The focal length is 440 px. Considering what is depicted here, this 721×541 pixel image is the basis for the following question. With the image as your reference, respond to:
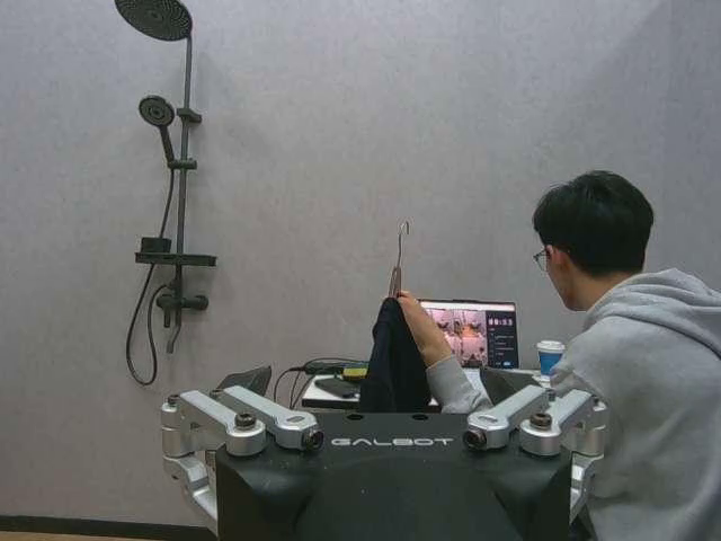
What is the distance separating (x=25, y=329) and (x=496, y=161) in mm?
1996

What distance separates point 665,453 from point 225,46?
6.157 ft

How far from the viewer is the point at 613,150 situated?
167.5cm

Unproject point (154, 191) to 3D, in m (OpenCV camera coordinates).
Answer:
(-0.802, -0.331, 1.758)

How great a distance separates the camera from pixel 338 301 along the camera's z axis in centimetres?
172.3

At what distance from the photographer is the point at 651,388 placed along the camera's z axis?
608mm

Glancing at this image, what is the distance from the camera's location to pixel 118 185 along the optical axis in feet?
5.79

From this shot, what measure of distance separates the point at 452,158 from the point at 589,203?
0.97m

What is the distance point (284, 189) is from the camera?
1734 mm

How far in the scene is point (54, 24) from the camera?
178.0 centimetres

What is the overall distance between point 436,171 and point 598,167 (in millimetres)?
605

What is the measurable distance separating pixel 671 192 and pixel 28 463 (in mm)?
2711

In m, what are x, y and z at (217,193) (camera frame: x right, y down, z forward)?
(-0.545, -0.319, 1.747)

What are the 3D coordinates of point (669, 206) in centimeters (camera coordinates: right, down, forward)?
(116.0, -24.8, 162.1)

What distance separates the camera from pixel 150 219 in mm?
1758

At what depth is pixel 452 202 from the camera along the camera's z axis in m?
1.70

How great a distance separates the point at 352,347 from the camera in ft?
5.64

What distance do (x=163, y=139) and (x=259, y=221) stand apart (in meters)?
0.46
